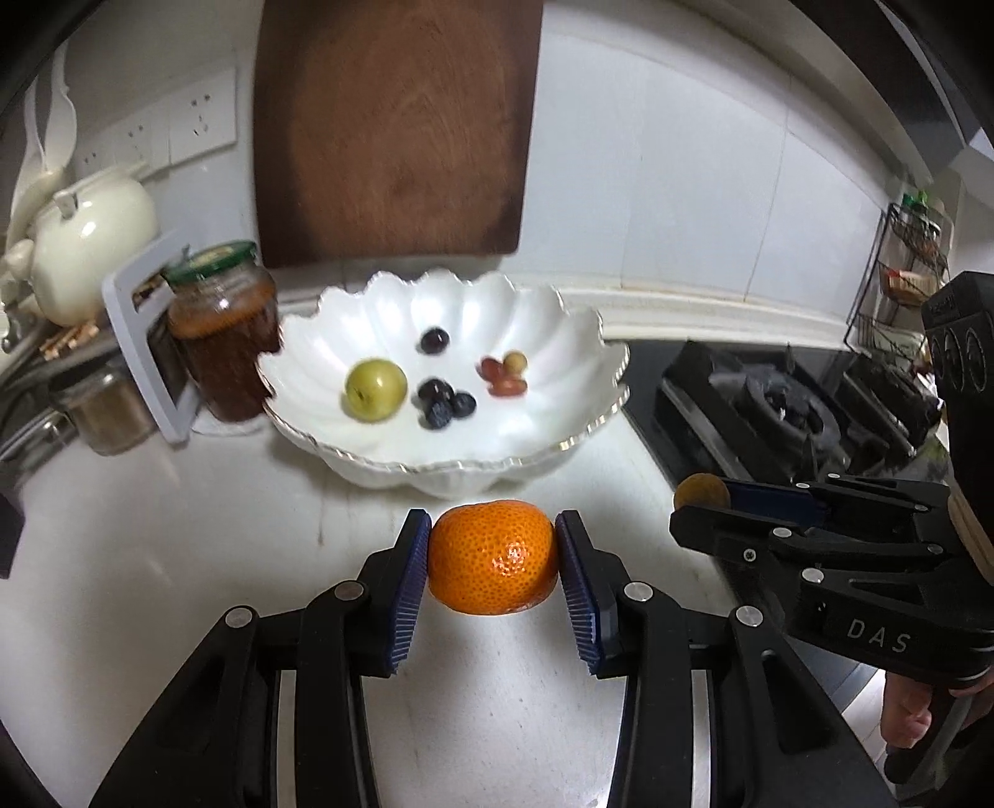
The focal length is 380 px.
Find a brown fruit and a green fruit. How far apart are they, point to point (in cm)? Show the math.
Brown fruit: pixel (700, 490), depth: about 13.7 cm
Green fruit: pixel (376, 391), depth: about 27.0 cm
Difference across the image: about 17.6 cm
Depth difference = 27.0 - 13.7 = 13.3 cm
Straight-line distance = sqrt(difference across the image^2 + depth difference^2) = sqrt(17.6^2 + 13.3^2) = 22.1 cm
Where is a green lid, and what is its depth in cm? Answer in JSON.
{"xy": [214, 262], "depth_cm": 20.9}
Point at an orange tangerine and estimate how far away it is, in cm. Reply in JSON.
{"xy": [493, 556], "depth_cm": 10.7}
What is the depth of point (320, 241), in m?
0.32
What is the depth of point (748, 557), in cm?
10.3
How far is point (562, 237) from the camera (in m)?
0.40
